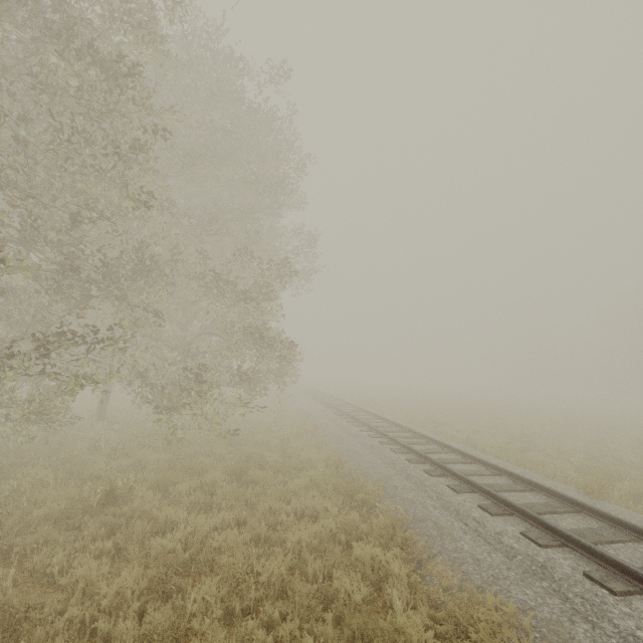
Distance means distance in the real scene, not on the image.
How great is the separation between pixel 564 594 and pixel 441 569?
4.98 ft

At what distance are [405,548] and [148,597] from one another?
13.0 ft

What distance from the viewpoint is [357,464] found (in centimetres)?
957

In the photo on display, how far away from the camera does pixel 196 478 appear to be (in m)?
8.19

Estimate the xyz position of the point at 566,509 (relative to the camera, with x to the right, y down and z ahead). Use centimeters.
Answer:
(492, 379, 646)

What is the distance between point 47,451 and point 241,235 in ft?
34.2

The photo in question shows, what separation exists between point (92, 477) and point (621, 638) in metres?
9.54

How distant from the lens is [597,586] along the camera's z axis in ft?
13.8

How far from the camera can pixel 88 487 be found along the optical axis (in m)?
6.42

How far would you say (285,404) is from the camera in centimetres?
2370

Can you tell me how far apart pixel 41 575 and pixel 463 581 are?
19.8 ft

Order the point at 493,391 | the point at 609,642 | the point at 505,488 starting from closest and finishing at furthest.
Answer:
1. the point at 609,642
2. the point at 505,488
3. the point at 493,391

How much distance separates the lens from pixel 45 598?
4172mm

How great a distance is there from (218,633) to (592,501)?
854 cm

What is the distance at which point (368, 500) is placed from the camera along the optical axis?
7254 mm

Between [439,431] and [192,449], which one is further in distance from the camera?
[439,431]

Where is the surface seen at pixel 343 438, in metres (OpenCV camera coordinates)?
(0.86, 4.65, 12.78)

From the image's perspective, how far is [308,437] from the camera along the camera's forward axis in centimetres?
1280

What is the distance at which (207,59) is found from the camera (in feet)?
38.9

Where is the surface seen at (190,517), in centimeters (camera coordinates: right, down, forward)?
(-237, 356, 582)

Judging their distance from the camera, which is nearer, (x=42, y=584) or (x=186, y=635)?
(x=186, y=635)

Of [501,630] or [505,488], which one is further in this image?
[505,488]

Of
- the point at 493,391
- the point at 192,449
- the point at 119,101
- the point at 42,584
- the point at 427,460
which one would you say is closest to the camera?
the point at 42,584
